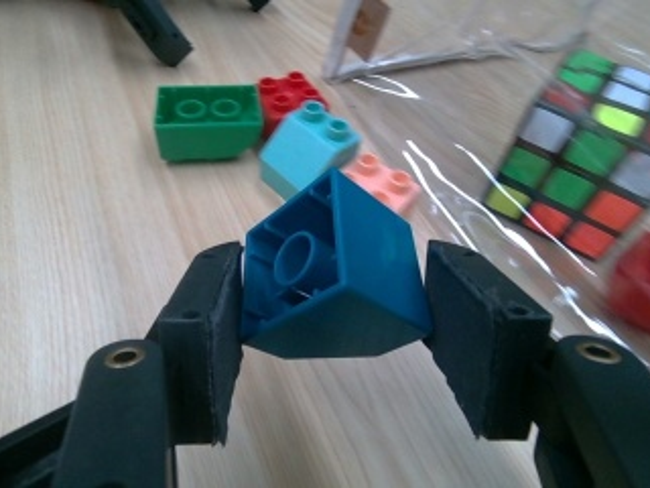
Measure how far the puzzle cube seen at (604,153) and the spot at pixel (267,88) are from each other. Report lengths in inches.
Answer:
About 5.8 in.
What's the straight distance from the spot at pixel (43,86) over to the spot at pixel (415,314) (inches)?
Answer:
About 9.9 in.
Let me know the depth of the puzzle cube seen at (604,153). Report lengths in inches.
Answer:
About 6.6 in.
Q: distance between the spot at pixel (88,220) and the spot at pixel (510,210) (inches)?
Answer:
About 7.3 in.
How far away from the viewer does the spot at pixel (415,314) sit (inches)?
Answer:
About 3.6 in.
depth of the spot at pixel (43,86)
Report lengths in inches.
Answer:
About 9.3 in.
